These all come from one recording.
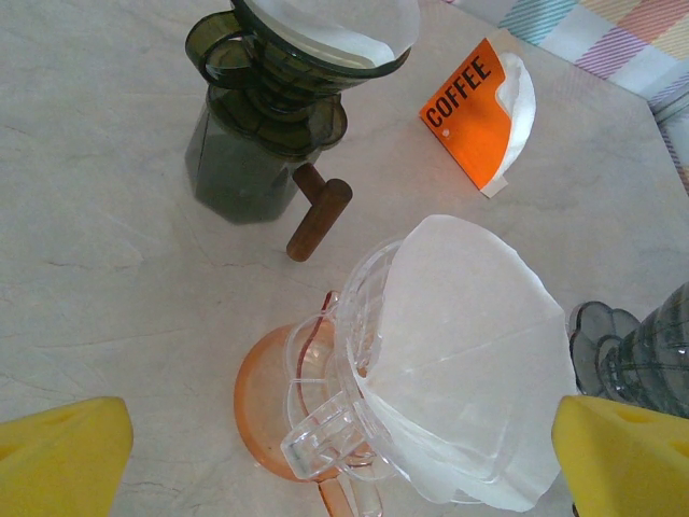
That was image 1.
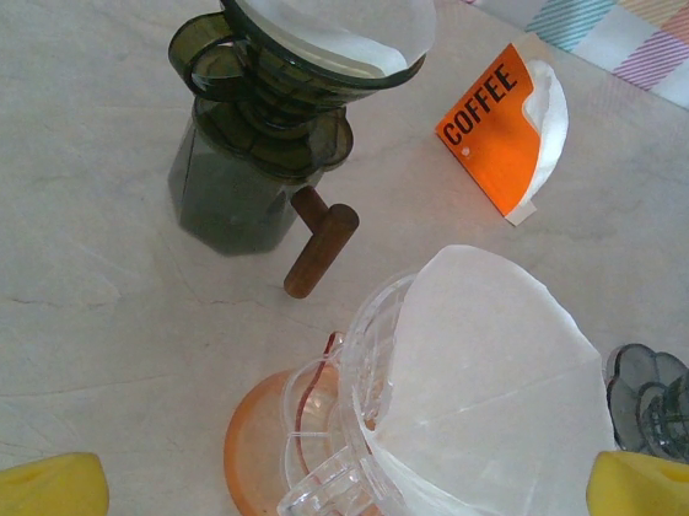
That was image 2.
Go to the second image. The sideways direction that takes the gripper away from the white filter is left.
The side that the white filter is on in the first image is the right.
